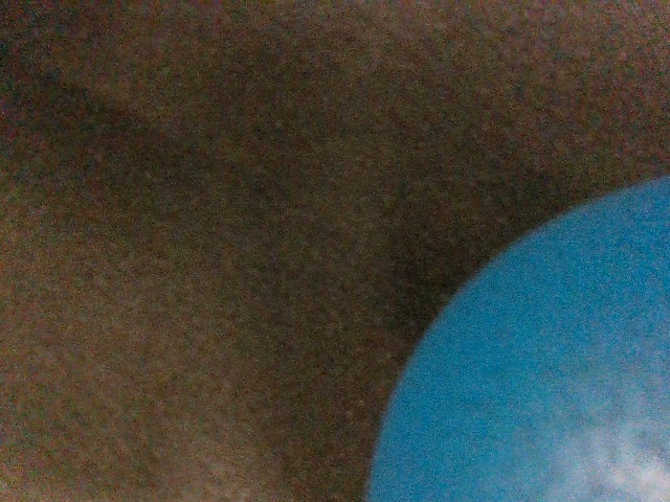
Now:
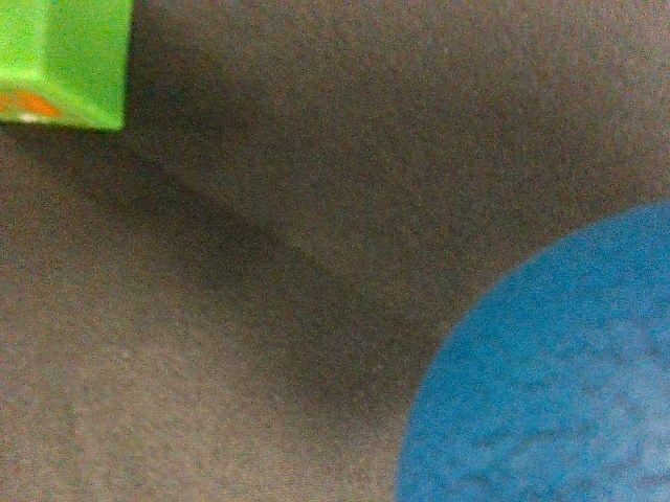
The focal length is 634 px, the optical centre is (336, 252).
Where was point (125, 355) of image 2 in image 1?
out of view
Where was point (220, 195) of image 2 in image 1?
[111, 92]
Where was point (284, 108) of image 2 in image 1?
out of view
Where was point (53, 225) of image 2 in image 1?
out of view
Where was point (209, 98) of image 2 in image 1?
out of view
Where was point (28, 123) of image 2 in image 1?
out of view
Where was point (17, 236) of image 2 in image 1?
out of view
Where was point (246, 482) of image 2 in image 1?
out of view
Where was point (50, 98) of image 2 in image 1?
out of view
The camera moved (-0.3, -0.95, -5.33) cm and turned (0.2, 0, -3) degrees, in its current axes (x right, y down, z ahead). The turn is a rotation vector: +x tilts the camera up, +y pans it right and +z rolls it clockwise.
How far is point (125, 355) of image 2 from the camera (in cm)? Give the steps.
In image 1: out of view, so can't triangulate
Estimated depth ≈ 13.6 cm
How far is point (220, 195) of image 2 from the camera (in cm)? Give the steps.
In image 1: (111, 92)
Lens distortion: small
Without the rotation = (111, 92) rotated by (-0.2, 0, 3) degrees = (120, 83)
Parallax in y = 83 - 195 = -112 px
Pixels from centre = 83 - 252 = -169 px
Depth = (focal length × move down - pixels from centre × move ahead) / parallax = (634 × (-0.95) - (-169) × (-5.33)) / (-112) = (-602.3 - 900.77) / (-112) = -1503.07 / (-112) = 13.4 cm
